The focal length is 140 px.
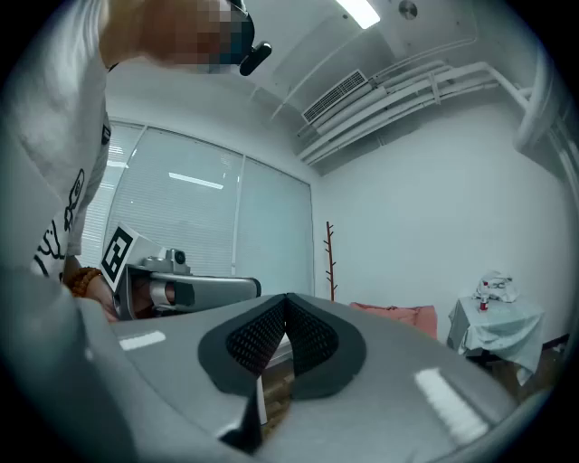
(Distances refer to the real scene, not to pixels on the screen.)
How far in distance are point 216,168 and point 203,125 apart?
587 millimetres

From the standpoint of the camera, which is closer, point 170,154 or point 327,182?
point 170,154

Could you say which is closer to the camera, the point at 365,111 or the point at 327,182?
the point at 365,111

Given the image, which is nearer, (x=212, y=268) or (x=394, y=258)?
(x=212, y=268)

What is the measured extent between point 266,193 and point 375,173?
1401 millimetres

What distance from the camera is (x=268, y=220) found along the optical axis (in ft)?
4.78

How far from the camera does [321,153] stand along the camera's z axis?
180.5cm

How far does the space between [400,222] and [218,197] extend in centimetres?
186.9

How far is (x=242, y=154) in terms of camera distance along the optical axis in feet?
4.46

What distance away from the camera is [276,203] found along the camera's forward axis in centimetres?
156.0

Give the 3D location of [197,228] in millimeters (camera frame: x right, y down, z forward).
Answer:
(-748, 4, 1004)

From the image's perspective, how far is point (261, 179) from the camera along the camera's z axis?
148.0cm

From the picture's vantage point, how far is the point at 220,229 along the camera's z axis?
1122 millimetres

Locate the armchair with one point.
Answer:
(393, 316)

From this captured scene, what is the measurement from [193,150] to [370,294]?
7.974ft

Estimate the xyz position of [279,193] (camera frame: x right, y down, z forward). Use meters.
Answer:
(-0.115, -0.409, 1.613)

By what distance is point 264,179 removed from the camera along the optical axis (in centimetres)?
151.3

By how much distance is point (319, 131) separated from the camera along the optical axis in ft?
5.04
